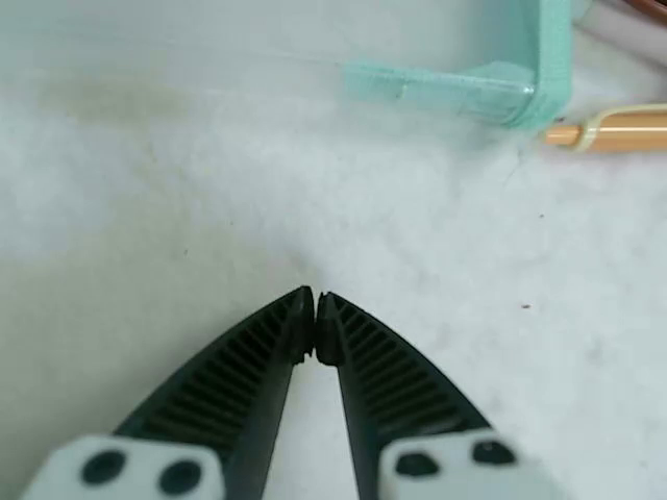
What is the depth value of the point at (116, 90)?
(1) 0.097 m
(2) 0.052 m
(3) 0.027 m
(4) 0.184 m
4
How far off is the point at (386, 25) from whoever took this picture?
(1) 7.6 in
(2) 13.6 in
1
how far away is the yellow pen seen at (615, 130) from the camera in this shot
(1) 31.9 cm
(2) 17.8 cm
2
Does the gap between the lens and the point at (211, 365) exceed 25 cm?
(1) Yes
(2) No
2
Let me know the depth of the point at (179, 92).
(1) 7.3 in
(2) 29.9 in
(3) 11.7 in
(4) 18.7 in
1
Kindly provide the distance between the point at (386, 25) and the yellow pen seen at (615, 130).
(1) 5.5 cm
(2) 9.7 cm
2
